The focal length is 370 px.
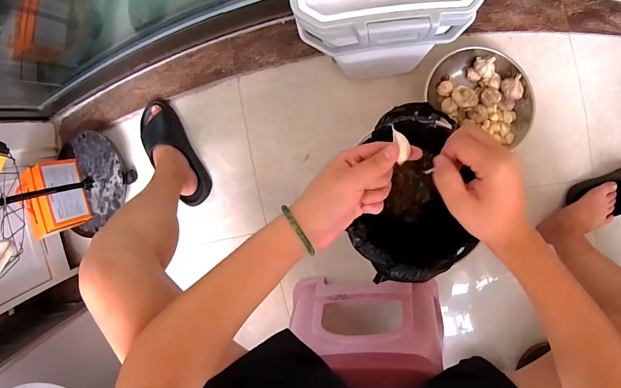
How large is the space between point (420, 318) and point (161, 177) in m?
0.571

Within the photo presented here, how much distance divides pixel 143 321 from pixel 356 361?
337 mm

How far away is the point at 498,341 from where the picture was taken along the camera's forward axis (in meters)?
0.846

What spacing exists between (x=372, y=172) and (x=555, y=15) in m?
0.735

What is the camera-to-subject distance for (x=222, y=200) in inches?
33.44

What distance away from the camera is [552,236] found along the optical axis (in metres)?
0.630

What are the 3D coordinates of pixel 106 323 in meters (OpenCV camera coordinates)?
(-0.238, 0.136, 0.349)

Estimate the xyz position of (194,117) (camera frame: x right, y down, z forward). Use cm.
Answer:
(-28.6, -19.2, 85.0)

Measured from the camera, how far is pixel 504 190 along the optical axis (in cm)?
28.9

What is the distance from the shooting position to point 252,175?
831 millimetres

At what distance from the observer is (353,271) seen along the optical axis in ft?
2.672

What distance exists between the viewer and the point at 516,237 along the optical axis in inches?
11.46

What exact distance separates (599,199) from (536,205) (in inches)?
6.24

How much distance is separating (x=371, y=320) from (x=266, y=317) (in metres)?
0.252

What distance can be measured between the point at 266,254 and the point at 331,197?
8.6 centimetres

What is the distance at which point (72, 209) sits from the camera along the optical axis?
2.650 feet

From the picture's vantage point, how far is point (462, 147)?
314mm

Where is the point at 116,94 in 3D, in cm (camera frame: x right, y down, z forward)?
(-52.8, -28.3, 86.1)
